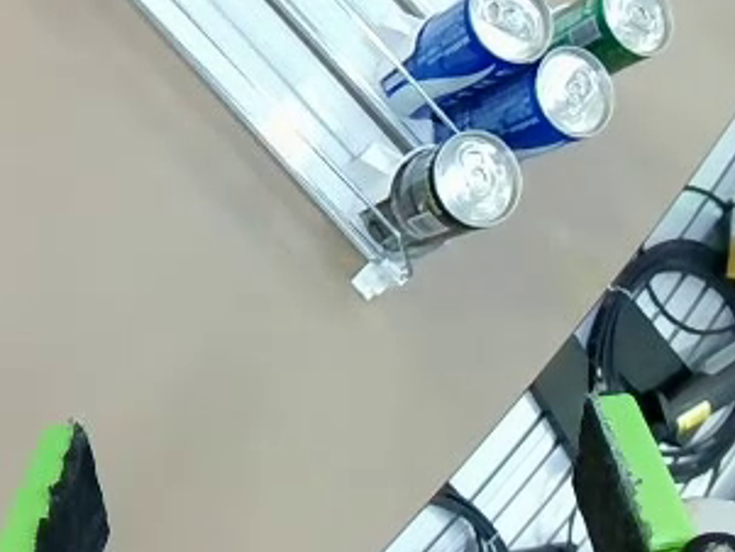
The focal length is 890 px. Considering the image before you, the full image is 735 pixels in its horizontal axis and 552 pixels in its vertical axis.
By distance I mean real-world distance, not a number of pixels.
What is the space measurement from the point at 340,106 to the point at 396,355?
0.166 m

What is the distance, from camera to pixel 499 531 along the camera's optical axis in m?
0.731

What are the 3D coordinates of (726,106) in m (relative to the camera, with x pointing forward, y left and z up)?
(0.703, -0.307, 0.137)

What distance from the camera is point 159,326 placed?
0.525 m

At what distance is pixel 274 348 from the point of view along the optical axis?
0.550m

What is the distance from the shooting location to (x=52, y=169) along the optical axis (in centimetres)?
50.7

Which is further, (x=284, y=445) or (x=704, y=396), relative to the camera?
(x=704, y=396)

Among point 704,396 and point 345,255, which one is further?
point 704,396

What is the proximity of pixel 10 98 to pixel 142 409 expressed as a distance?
20.5 cm

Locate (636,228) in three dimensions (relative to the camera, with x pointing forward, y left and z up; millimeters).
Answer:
(656, -205, 33)

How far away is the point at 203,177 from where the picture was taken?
0.539 meters

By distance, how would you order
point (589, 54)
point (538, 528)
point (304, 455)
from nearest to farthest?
point (589, 54) < point (304, 455) < point (538, 528)

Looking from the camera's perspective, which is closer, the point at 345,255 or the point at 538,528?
the point at 345,255

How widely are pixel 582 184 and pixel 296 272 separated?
0.229m

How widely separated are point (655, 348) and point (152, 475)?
0.502 meters

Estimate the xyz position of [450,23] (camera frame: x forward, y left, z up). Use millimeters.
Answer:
(479, -48, 139)

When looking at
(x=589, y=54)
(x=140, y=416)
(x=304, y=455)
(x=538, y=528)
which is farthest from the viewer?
(x=538, y=528)

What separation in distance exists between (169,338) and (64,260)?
3.11 inches

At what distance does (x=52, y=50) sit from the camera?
0.510 metres

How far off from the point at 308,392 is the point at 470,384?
114 mm

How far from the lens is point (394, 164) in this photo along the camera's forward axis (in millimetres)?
573

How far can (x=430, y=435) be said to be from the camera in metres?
0.583

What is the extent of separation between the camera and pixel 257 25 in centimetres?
55.1
